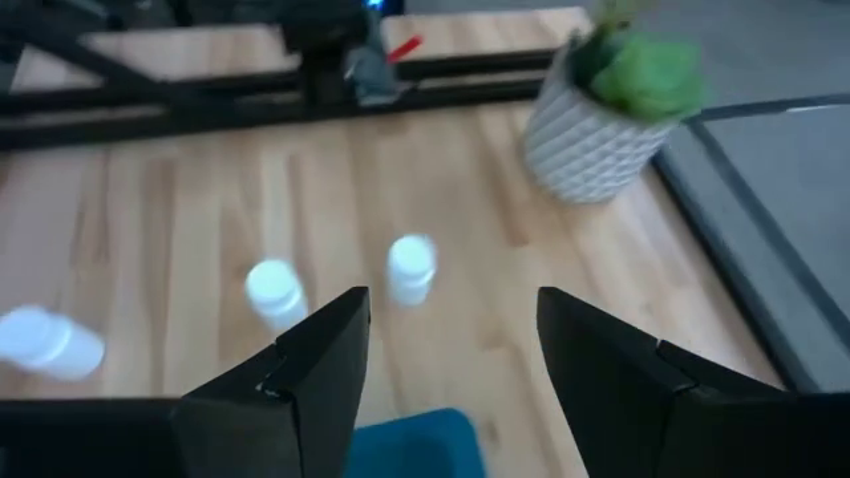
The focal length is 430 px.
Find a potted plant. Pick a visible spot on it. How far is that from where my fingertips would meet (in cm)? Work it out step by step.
Where the fingertips would meet: pixel (465, 309), depth ≈ 10.9 cm
Potted plant: pixel (620, 90), depth ≈ 37.2 cm
Ahead = object depth - fingertip depth = 37.2 - 10.9 = 26.3 cm
Right of the fingertips ≈ 16.0 cm
Down from the fingertips ≈ -14.4 cm
Straight-line distance = √(ahead² + right² + down²) = √(26.3² + 16.0² + (-14.4)²) = 34.0 cm
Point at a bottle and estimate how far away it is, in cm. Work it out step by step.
Pixel: (48, 344)
Edges: (40, 371), (59, 315)
Apparent size = √((59 - 40)² + (371 - 315)²) = 59 px
Actual size ≈ 4.4 cm
Distance from the camera = focal length × actual size / apparent size = 430 × 4.4 / 59 = 32.1 cm
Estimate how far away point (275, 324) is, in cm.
36.9
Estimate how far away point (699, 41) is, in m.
2.16
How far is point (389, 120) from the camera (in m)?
0.53
